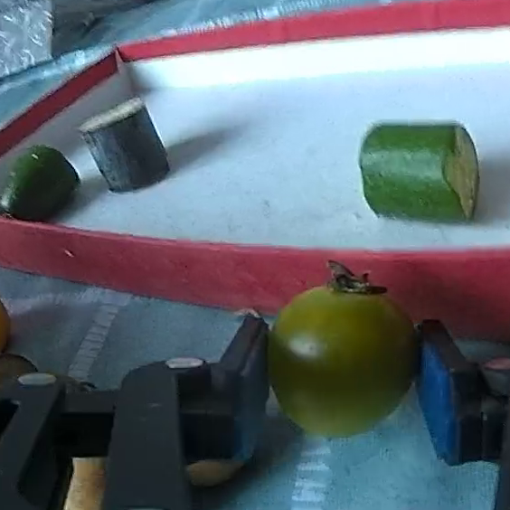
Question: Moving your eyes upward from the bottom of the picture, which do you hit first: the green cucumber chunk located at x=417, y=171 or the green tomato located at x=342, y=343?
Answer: the green tomato

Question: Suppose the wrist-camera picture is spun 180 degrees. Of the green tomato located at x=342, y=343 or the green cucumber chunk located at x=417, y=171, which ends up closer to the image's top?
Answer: the green tomato

